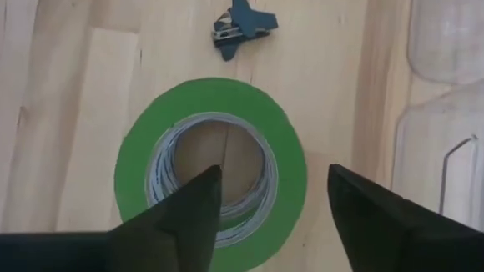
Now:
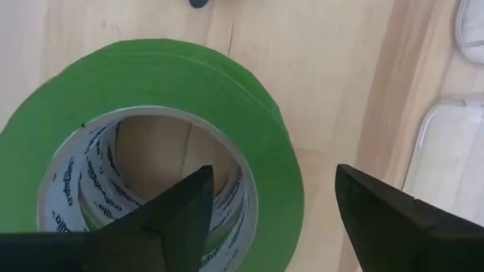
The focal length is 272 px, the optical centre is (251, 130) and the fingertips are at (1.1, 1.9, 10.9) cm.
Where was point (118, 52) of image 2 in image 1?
[188, 84]
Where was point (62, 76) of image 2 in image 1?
[157, 100]
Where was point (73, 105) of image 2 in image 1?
[167, 114]
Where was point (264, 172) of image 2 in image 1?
[280, 150]
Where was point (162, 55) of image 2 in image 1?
[216, 84]
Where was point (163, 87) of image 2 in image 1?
[216, 101]
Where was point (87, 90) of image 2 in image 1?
[174, 105]
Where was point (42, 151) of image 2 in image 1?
[149, 143]
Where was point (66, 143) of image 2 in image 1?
[162, 136]
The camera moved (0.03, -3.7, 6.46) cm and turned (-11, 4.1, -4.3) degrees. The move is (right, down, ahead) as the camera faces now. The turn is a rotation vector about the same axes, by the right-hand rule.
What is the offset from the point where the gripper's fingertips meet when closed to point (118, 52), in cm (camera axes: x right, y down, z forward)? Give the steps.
Same point in image 1: (188, 84)
Lens distortion: small
Corrected for the turn = (188, 84) rotated by (11, -4.1, 4.3) degrees = (169, 20)
Shift in x = 169 - 118 = 51 px
Pixels from centre = 169 - 251 = -82 px
Depth = (focal length × move right - pixels from centre × move ahead) / shift = (272 × 0.03 - (-82) × 6.46) / 51 = (8.16 - (-529.72)) / 51 = 537.88 / 51 = 10.5 cm
Right of the camera = (x - centre x) × depth / focal length = (118 - 251) × 10.5 / 272 = -5.1 cm
Down from the camera = (y - centre y) × depth / focal length = (52 - 130) × 10.5 / 272 = -3.0 cm
From the fingertips = (right, down, depth) - fingertips = (-5.1, -3.0, 10.5) - (1.1, 1.9, 10.9) = (-6.2, -4.9, -0.4) cm
Between the fingers? no
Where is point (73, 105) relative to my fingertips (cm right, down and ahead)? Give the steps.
Same point in image 1: (167, 114)
Lens distortion: small
Corrected for the turn = (167, 114) rotated by (11, -4.1, 4.3) degrees = (145, 52)
Shift in x = 145 - 73 = 72 px
Pixels from centre = 145 - 251 = -106 px
Depth = (focal length × move right - pixels from centre × move ahead) / shift = (272 × 0.03 - (-106) × 6.46) / 72 = (8.16 - (-684.76)) / 72 = 692.92 / 72 = 9.6 cm
Right of the camera = (x - centre x) × depth / focal length = (73 - 251) × 9.6 / 272 = -6.3 cm
Down from the camera = (y - centre y) × depth / focal length = (105 - 130) × 9.6 / 272 = -0.9 cm
From the fingertips = (right, down, depth) - fingertips = (-6.3, -0.9, 9.6) - (1.1, 1.9, 10.9) = (-7.4, -2.8, -1.3) cm
Between the fingers? no
